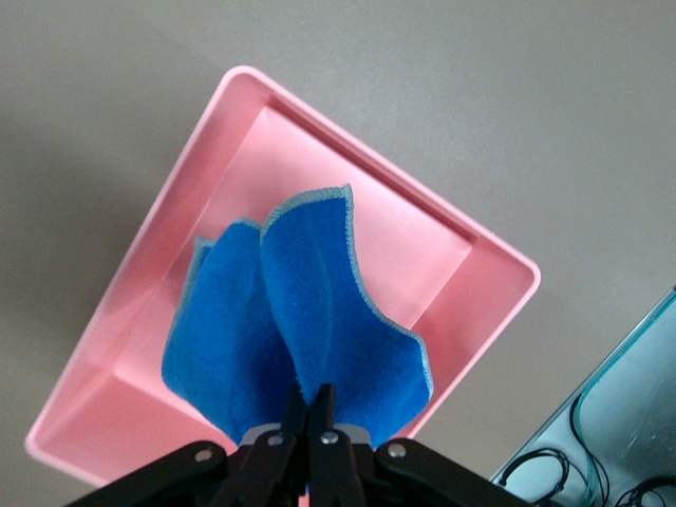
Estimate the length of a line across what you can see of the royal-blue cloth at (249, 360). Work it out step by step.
Actual size ≈ 8.3 cm
Opposite edges: (178, 394), (372, 302)
Size in the image = √((372 - 178)² + (394 - 302)²) = 215 px
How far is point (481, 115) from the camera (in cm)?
33.8
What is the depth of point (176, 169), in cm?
24.8
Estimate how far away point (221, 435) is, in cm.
40.8
